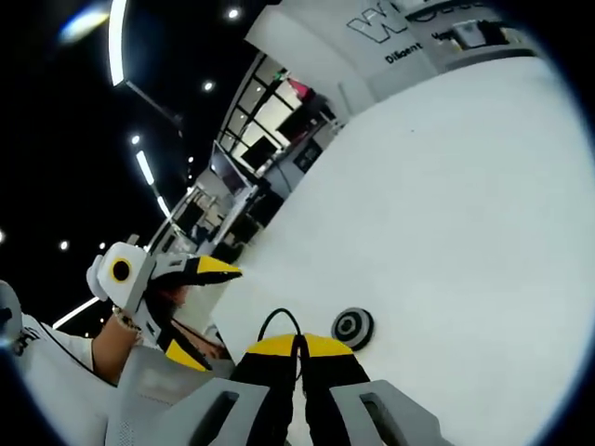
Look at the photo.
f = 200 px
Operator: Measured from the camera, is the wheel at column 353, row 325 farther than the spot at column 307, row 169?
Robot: nope
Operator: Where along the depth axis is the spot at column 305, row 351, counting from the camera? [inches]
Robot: 3.2 in, roughly.
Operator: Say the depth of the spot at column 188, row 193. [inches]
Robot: Maybe 189.3 in.
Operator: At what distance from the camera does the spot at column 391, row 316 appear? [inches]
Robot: About 6.5 in from the camera.
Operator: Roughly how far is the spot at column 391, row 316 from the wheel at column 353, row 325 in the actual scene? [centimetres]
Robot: Around 3.9 cm.
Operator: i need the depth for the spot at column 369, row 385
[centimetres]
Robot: Roughly 5.0 cm from the viewpoint.
